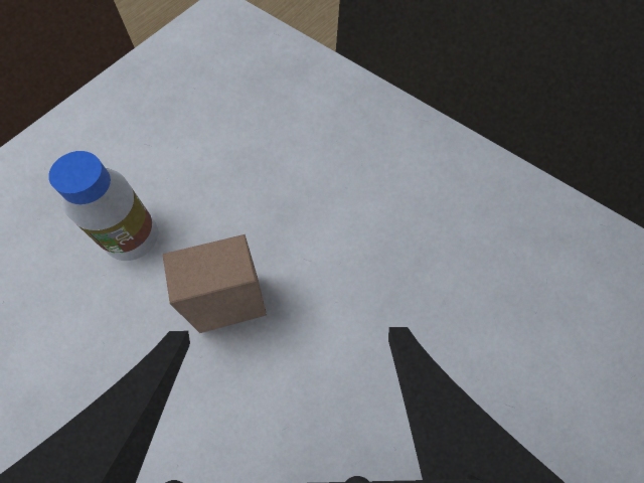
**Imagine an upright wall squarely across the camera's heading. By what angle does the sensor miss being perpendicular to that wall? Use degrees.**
25°

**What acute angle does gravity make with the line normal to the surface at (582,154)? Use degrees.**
90°

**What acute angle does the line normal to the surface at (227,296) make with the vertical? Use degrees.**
90°

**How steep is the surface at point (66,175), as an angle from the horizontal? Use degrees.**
0°

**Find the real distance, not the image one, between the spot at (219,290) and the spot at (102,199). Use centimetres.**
10 centimeters

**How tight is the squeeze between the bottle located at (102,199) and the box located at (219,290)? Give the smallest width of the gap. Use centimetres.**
5 centimeters

